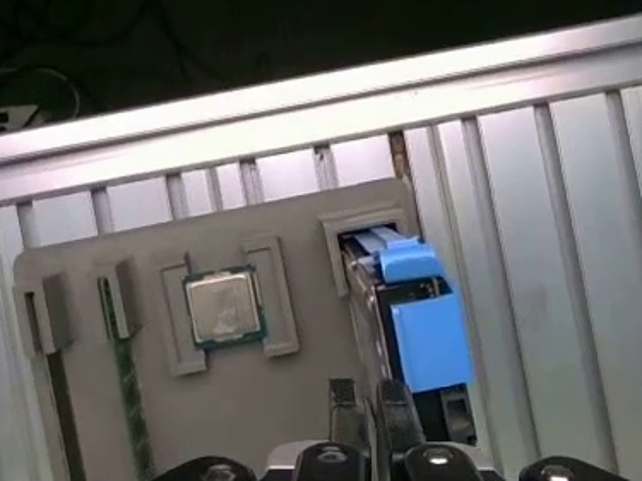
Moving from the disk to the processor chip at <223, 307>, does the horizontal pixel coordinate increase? No.
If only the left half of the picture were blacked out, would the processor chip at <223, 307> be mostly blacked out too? Yes.
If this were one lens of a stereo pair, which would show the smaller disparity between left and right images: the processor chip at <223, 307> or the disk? The processor chip.
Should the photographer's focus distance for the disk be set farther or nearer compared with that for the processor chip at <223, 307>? Nearer.
